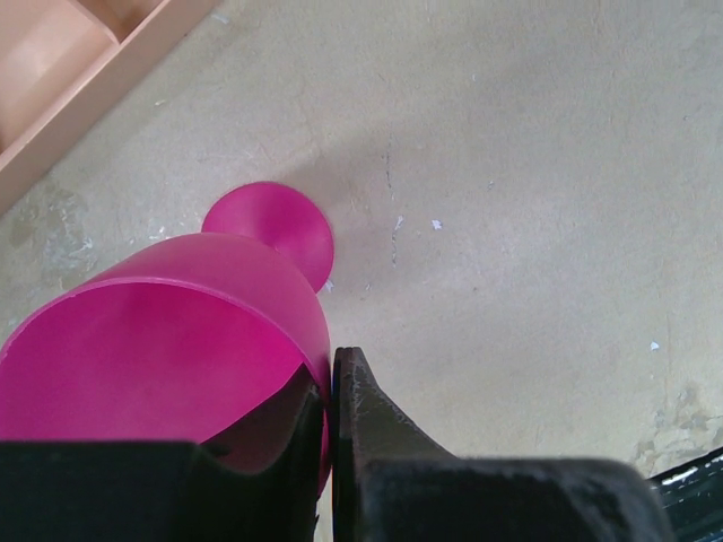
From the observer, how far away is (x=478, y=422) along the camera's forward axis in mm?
314

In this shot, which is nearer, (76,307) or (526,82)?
(76,307)

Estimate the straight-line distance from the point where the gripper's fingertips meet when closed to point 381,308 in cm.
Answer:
14.3

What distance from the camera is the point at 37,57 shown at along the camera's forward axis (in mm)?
223

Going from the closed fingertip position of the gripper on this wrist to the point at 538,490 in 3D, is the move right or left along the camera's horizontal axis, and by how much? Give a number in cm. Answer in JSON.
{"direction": "right", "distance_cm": 1.8}

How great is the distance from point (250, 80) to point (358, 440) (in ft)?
0.733

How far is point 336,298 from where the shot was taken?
0.287 m

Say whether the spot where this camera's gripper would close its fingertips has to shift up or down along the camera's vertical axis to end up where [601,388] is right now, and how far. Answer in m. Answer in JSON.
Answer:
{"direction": "down", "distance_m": 0.051}

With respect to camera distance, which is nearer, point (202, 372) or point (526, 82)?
point (202, 372)

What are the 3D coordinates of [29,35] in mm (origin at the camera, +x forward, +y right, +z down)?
(220, -151, -107)

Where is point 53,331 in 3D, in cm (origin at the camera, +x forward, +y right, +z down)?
(12.6, -8.0, 1.6)

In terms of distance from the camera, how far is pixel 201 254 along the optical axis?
0.124 meters

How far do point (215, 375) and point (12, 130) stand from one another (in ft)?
0.546

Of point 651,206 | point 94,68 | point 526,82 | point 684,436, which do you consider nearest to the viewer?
point 94,68

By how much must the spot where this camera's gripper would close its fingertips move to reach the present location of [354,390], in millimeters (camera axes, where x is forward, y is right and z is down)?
(-41, 5, 0)

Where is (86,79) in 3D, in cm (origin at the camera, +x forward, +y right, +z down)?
(21.1, -12.0, -8.3)

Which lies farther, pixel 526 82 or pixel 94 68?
pixel 526 82

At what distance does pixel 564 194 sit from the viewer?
0.914ft

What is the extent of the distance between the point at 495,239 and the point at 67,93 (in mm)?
227

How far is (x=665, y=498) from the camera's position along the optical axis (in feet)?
1.096

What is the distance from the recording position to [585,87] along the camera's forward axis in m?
0.264

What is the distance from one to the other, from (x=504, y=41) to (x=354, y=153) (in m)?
0.098

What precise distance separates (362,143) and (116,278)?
18.4cm

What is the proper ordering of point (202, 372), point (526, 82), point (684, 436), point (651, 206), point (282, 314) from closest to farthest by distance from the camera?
point (282, 314) → point (202, 372) → point (526, 82) → point (651, 206) → point (684, 436)

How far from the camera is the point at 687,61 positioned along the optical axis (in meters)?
0.263

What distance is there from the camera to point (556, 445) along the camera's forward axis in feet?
1.057

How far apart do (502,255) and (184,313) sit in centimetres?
18.9
